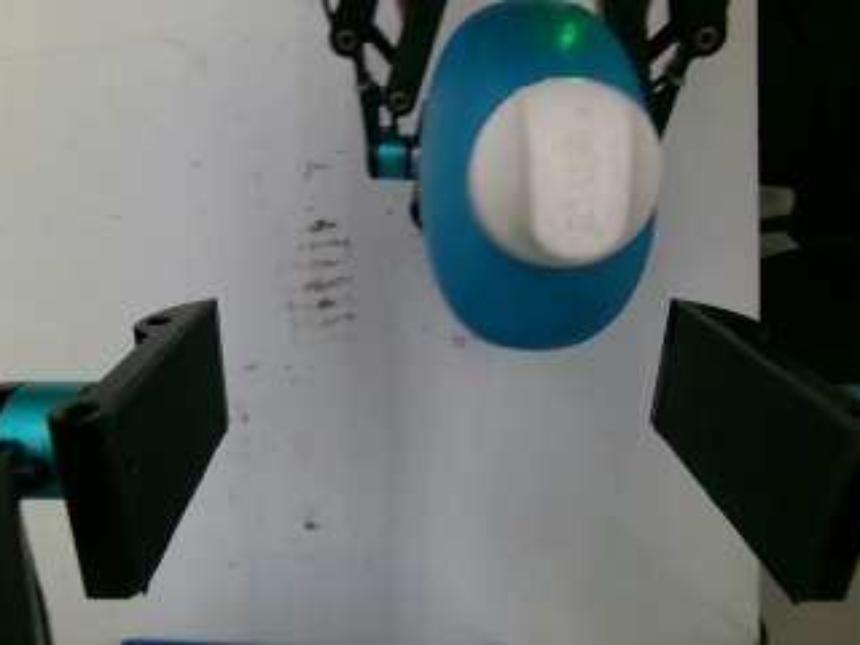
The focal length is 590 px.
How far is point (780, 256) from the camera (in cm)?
43.2
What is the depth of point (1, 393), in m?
0.082
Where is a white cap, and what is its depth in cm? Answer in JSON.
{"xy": [565, 162], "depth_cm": 9.3}
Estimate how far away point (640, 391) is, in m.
0.326
